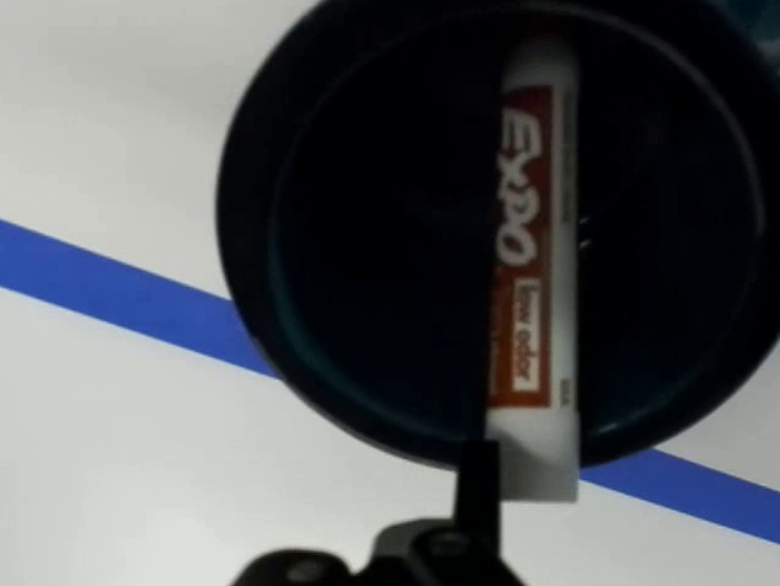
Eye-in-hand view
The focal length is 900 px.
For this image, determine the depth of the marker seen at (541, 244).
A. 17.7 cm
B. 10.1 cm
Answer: A
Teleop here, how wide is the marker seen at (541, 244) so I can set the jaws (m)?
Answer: 0.016 m
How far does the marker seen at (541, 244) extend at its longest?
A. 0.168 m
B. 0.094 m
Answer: B
